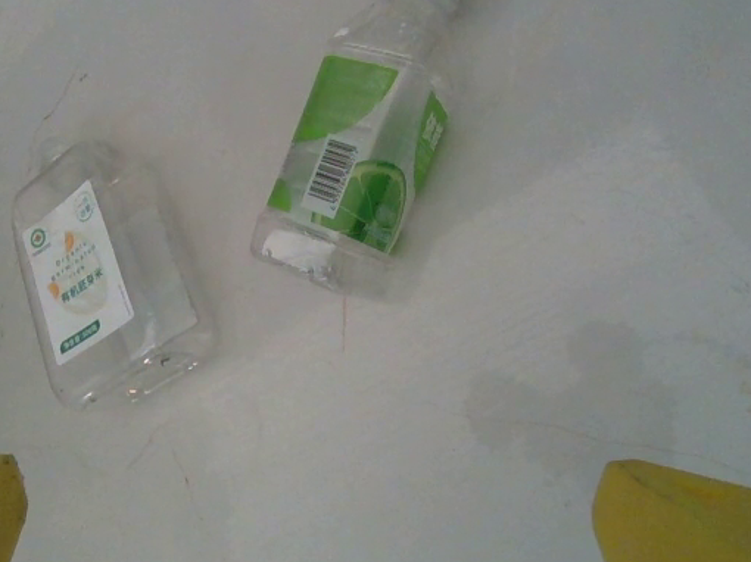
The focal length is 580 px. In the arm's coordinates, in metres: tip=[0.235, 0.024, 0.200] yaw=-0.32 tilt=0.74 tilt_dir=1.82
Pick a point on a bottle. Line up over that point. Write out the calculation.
Bottle: pixel (373, 122)
Going straight down, the gripper lands at: (491, 406)
Error right in the image ~ -0.034 m
Error up in the image ~ 0.117 m
Image right, in the arm's axes = (cos(yaw), sin(yaw)) = (cos(-0.32), sin(-0.32)) = (0.949, -0.315)
Image up, in the arm's axes = (-sin(yaw), cos(yaw)) = (0.315, 0.949)
Move = error right * image right + error up * image up = -0.034 * (0.949, -0.315) + 0.117 * (0.315, 0.949) = (0.005, 0.122) m
Goal = tip + move = (0.235, 0.024) + (0.005, 0.122) = (0.240, 0.146) m
Length of the move = sqrt(0.005**2 + 0.122**2) = 0.122 m
Lined up already (within 0.02 m)? 0.122 >= 0.02, so no
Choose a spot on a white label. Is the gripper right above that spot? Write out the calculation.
White label: pixel (78, 281)
Going straight down, the gripper lands at: (491, 406)
Error right in the image ~ -0.206 m
Error up in the image ~ 0.061 m
Image right, in the arm's axes = (cos(yaw), sin(yaw)) = (cos(-0.32), sin(-0.32)) = (0.949, -0.315)
Image up, in the arm's axes = (-sin(yaw), cos(yaw)) = (0.315, 0.949)
Move = error right * image right + error up * image up = -0.206 * (0.949, -0.315) + 0.061 * (0.315, 0.949) = (-0.176, 0.123) m
Goal = tip + move = (0.235, 0.024) + (-0.176, 0.123) = (0.059, 0.147) m
Length of the move = sqrt((-0.176)**2 + 0.123**2) = 0.215 m
Lined up (within 0.02 m)? 0.215 >= 0.02, so no
